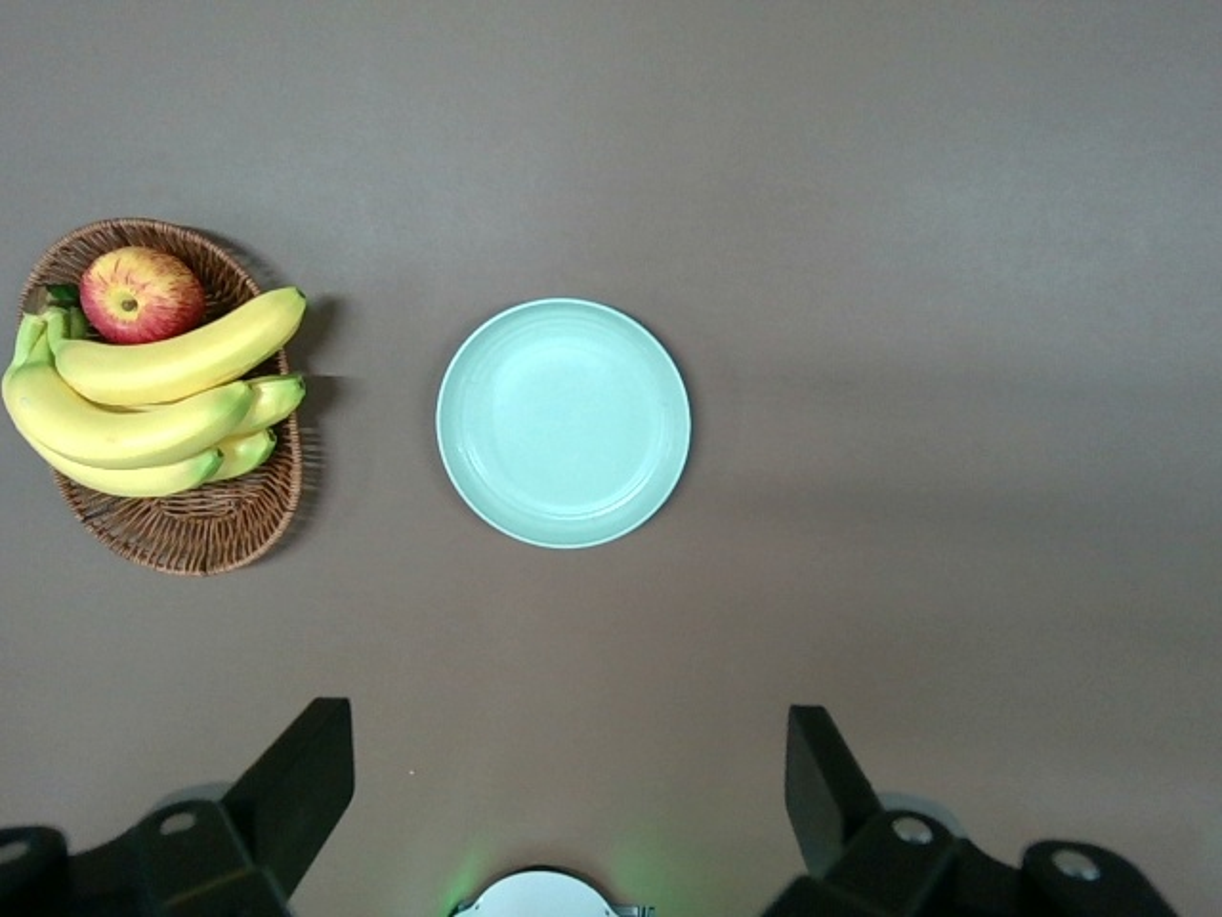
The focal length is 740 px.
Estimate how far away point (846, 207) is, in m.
0.558
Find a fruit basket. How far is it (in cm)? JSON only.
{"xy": [165, 392], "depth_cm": 51.3}
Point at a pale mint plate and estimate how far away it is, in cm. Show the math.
Position in the image: (562, 425)
Edges: (436, 424), (692, 424)
Size in pixels = 692 - 436 = 256 px
Actual size ≈ 20.0 cm
Distance from the camera = focal length · actual size / size in pixels = 740 · 20.0 / 256 = 57.8 cm
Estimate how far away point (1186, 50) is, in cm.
52.8
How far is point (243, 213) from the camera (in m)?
0.563
